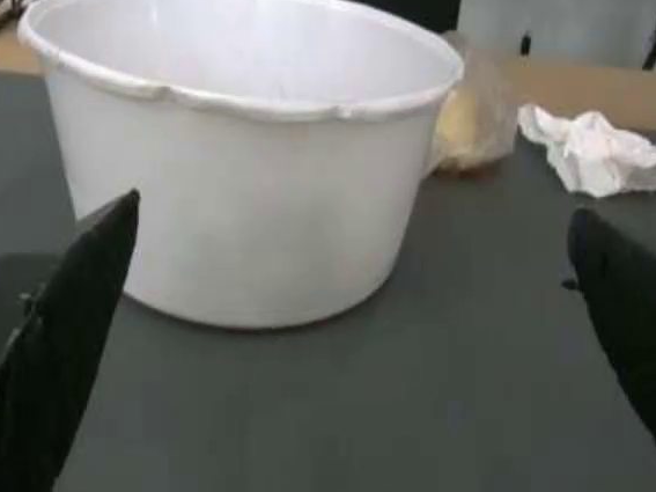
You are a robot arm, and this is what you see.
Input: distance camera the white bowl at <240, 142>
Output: Around 21.6 cm.
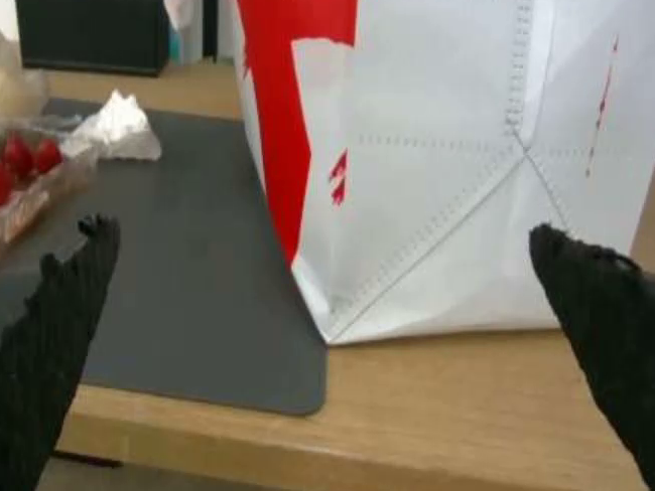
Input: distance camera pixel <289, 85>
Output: Around 28.1 cm.
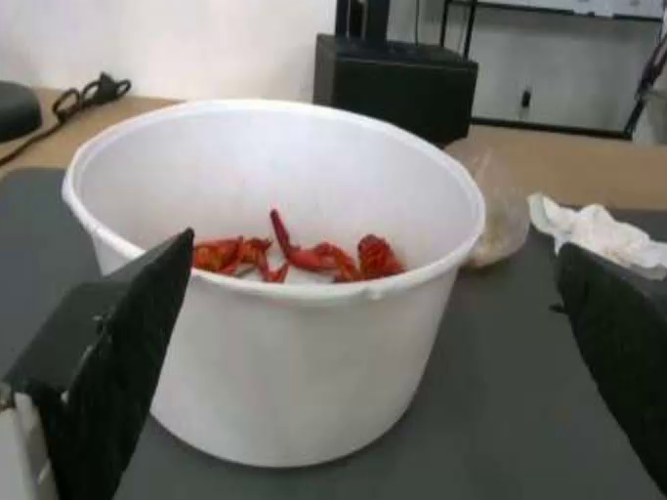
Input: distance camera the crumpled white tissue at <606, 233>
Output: Around 44.0 cm.
